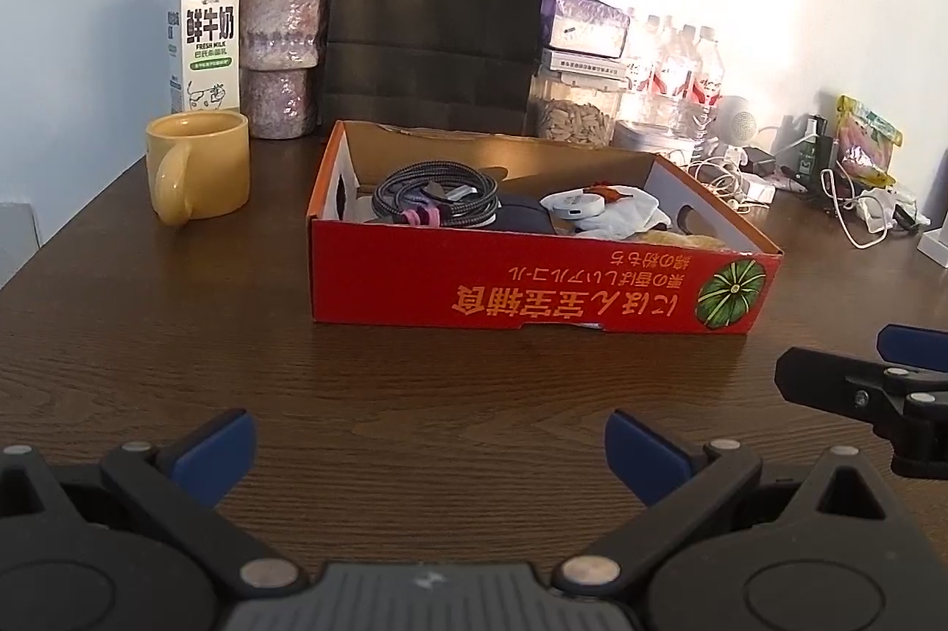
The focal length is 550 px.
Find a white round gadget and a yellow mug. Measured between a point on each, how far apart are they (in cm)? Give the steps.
White round gadget: pixel (573, 207), depth ≈ 39.9 cm
Yellow mug: pixel (200, 166), depth ≈ 42.3 cm
Difference across the image ≈ 30.0 cm
Depth difference = 42.3 − 39.9 = 2.4 cm
Distance = √(difference across the image² + depth difference²) = √(30.0² + 2.4²) = 30.1 cm
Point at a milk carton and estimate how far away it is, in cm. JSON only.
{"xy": [204, 34], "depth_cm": 54.1}
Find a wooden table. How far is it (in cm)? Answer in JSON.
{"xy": [141, 346], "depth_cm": 29.8}
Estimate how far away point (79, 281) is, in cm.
34.8
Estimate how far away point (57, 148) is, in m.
0.749
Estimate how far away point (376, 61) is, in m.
0.632
